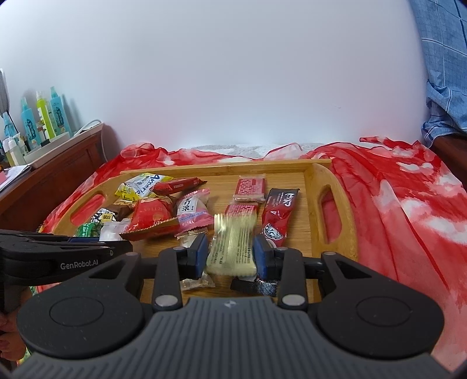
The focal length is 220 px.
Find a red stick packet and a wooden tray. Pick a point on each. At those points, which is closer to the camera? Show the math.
Red stick packet: pixel (279, 205), depth ≈ 22.5 cm
Wooden tray: pixel (310, 175), depth ≈ 28.4 cm
Depths: 22.5 < 28.4
Answer: red stick packet
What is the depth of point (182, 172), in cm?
36.1
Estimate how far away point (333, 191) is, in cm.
21.1
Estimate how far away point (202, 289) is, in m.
0.17
